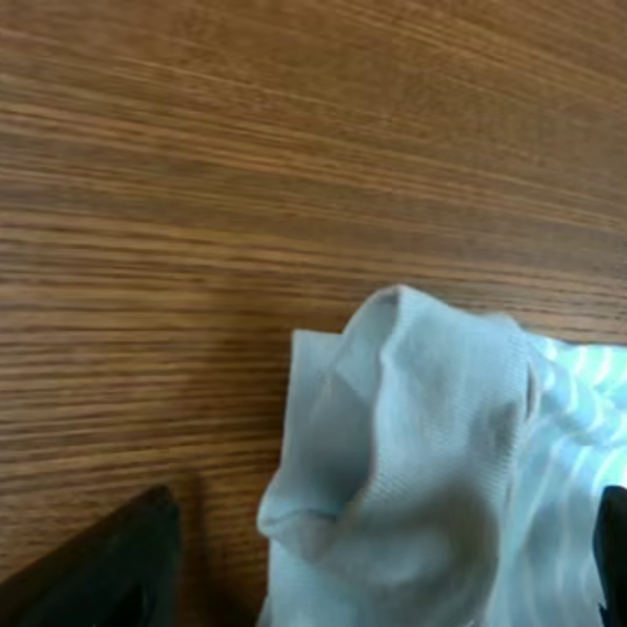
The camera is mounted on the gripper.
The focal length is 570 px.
**Question:** Is the gripper currently to the right of the garment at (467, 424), so that it must move left? Return a boolean.
**Answer:** False

**Question:** Along the approach direction, how far is the garment past the fingertips?
**Answer:** 0.014 m.

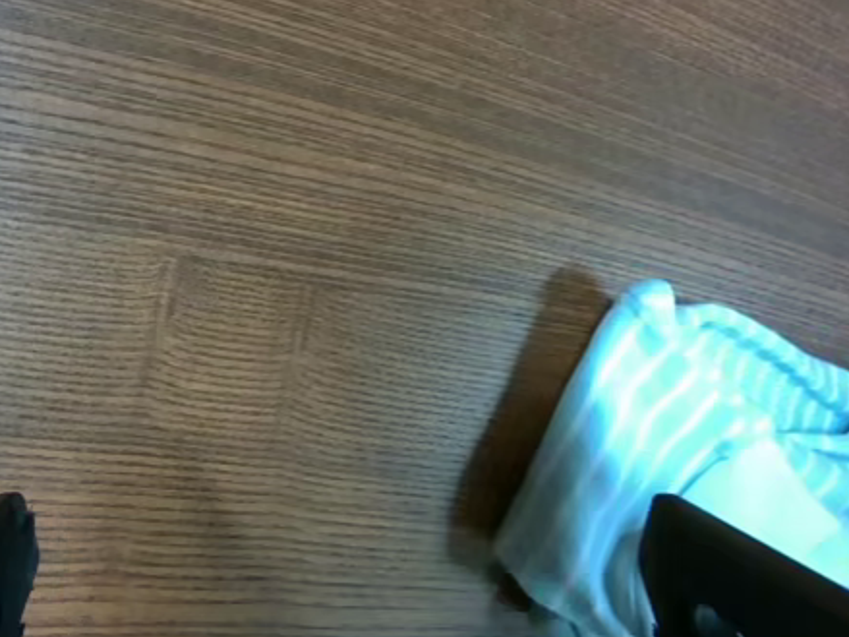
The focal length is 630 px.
**Question:** Is the gripper currently to the right of the striped cloth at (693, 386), so that it must move left? Return a boolean.
**Answer:** False

**Question:** Along the approach direction, how far is the striped cloth past the fingertips?
**Answer:** 0.080 m.

